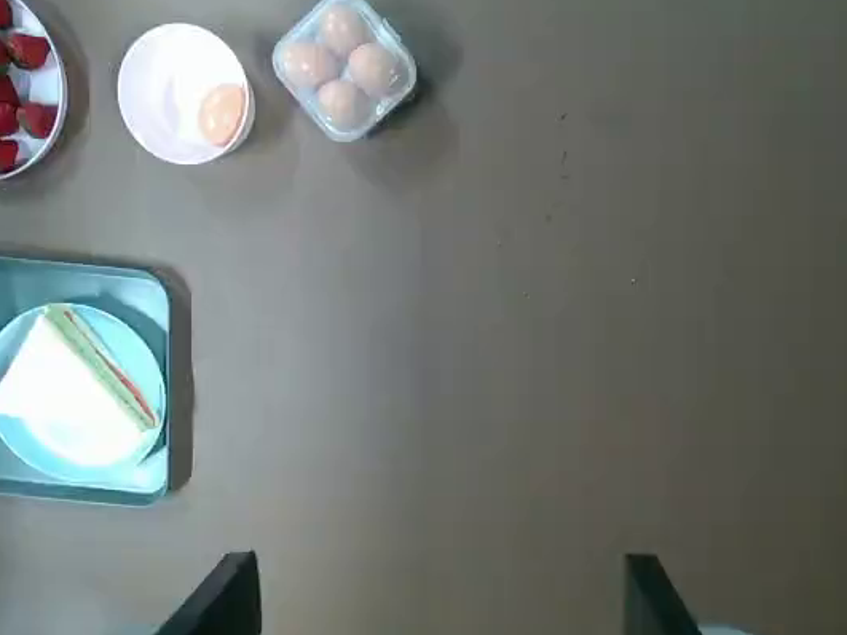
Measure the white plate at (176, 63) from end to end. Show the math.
Real size ≈ 11.9 cm
Opposite edges: (125, 123), (240, 65)
Apparent size = √((240 − 125)² + (123 − 65)²) = 129 px
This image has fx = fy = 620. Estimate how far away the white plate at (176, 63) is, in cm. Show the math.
Distance from the camera = focal length × real size ÷ apparent size = 620 × 11.9 ÷ 129 = 57.2 cm
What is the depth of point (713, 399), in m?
0.62
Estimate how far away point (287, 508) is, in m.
0.66
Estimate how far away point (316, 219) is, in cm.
60.4
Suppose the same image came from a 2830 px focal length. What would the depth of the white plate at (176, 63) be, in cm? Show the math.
Distance from the camera = focal length × real size ÷ apparent size = 2830 × 11.9 ÷ 129 = 261.1 cm
